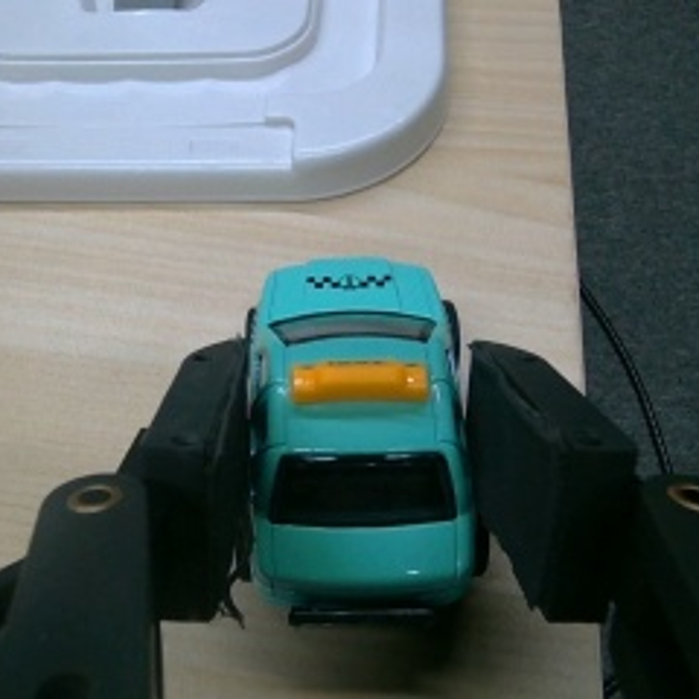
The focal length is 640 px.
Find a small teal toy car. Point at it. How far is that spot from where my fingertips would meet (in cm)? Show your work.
Where the fingertips would meet: at (354, 385), depth ≈ 11.2 cm
Small teal toy car: at (359, 438), depth ≈ 8.7 cm
Ahead = object depth - fingertip depth = 8.7 - 11.2 = -2.5 cm
Right of the fingertips ≈ -0.1 cm
Down from the fingertips ≈ 0.6 cm
Straight-line distance = √(ahead² + right² + down²) = √((-2.5)² + (-0.1)² + 0.6²) = 2.6 cm
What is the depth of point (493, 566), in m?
0.106
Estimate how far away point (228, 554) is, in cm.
8.1
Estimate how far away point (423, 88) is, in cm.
15.4
